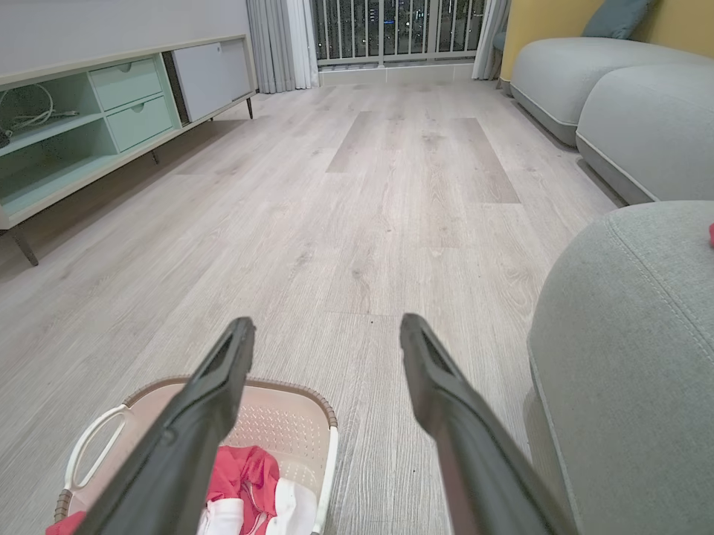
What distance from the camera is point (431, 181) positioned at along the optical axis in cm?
149.6

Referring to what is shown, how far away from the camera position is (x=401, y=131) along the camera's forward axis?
2181 millimetres

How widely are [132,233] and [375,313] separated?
3.142 feet

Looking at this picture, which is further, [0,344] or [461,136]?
[461,136]

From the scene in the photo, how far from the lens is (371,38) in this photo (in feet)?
12.349

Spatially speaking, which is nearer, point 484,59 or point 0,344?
point 0,344

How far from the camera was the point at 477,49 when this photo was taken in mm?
3558

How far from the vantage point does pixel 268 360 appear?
74.2 centimetres

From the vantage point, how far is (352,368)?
0.721 m

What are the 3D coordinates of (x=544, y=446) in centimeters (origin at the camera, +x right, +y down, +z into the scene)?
(28.0, 27.1, 58.1)

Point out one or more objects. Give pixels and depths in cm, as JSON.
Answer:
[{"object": "basket", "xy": [286, 417], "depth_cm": 52.1}, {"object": "seat", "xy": [652, 357], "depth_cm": 33.1}]

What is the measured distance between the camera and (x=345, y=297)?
2.972 feet

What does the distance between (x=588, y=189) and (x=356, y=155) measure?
98.1cm

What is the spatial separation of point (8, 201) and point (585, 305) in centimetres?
148.7

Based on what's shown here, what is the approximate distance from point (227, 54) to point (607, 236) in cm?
239.6

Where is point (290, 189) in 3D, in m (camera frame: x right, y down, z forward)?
(-0.276, -0.323, 1.521)

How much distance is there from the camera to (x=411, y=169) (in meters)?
1.630

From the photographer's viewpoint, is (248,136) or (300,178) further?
(248,136)
